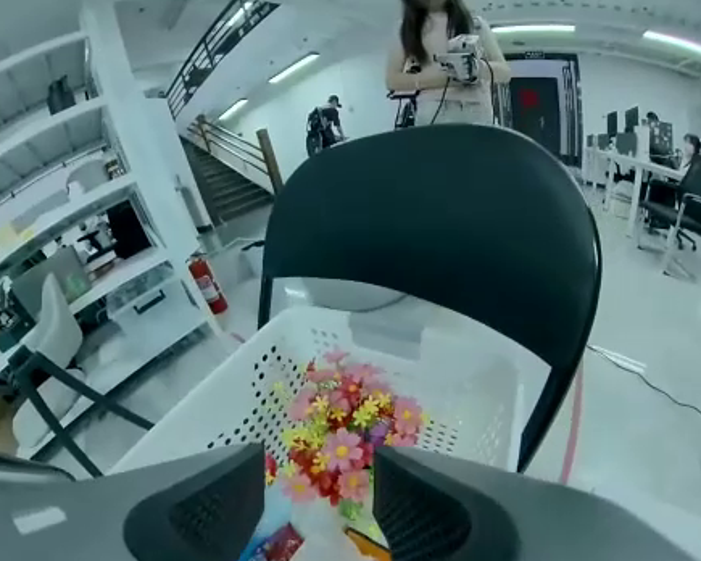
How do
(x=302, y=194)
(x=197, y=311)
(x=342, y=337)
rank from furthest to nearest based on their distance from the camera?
1. (x=197, y=311)
2. (x=302, y=194)
3. (x=342, y=337)

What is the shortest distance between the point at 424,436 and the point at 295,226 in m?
0.338

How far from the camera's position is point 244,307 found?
1599 mm

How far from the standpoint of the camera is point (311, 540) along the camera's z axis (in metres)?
0.188

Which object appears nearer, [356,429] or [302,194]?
[356,429]

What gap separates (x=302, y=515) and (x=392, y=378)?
0.221 meters

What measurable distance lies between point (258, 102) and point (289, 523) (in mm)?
6231

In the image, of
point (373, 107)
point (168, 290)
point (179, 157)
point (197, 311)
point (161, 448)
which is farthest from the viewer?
point (373, 107)

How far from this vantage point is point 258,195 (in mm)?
4057

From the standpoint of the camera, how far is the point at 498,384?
17.6 centimetres

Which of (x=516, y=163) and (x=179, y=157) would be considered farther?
(x=179, y=157)

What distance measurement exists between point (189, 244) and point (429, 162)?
5.521ft

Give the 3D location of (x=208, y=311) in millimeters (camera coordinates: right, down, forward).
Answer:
(-821, 163, 1259)

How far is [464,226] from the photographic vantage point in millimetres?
220

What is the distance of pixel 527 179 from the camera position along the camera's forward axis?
0.607ft

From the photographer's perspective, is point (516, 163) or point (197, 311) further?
point (197, 311)

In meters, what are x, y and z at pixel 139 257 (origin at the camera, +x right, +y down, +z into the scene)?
(-1.275, -0.197, 1.183)

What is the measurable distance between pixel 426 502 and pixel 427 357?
0.160 metres

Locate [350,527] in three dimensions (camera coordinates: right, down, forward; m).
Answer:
(0.008, 0.245, 0.169)

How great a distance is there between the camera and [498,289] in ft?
0.662

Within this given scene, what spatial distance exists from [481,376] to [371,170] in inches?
9.58

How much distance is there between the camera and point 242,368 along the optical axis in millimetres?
230

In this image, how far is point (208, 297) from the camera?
1.488 meters
